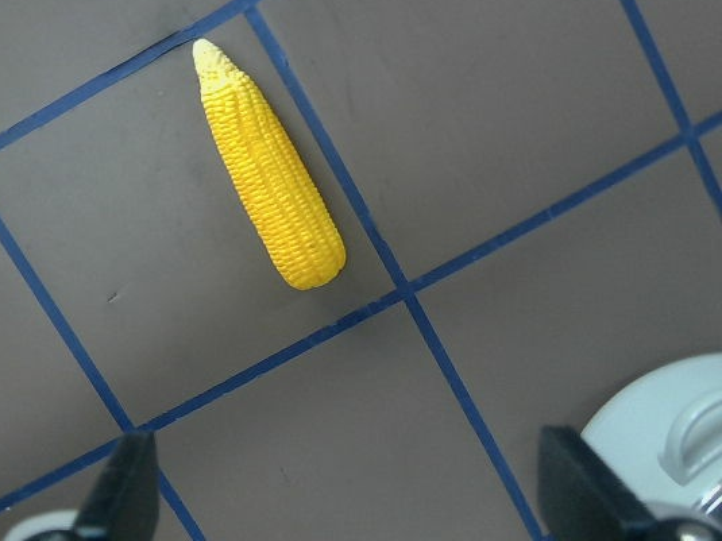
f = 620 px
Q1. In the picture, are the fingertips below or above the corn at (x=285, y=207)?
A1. below

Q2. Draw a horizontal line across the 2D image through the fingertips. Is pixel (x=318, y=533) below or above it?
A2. below

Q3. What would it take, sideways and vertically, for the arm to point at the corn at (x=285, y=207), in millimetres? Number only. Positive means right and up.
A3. -18, 39

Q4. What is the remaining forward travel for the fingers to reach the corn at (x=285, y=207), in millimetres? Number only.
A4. 258

